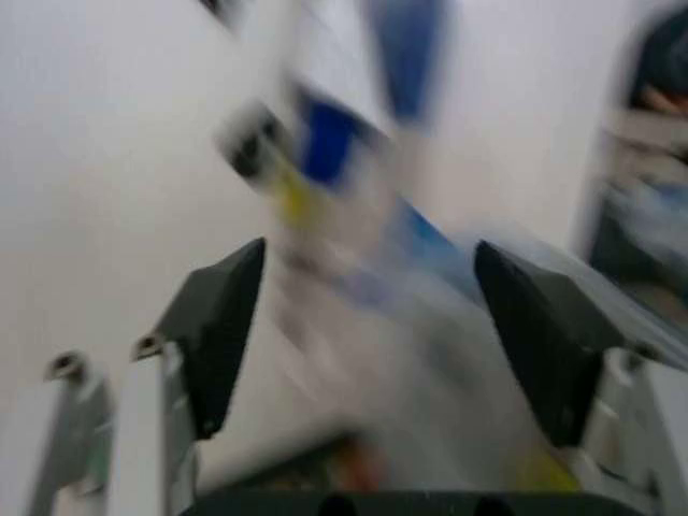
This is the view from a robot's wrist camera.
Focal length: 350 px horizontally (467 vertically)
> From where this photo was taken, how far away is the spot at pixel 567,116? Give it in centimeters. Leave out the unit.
54.3
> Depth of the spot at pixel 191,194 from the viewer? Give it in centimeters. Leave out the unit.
36.8
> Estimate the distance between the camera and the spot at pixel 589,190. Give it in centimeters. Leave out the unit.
63.4
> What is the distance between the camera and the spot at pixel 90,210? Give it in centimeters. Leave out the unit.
33.6
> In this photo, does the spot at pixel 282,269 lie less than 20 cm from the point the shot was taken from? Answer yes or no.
no
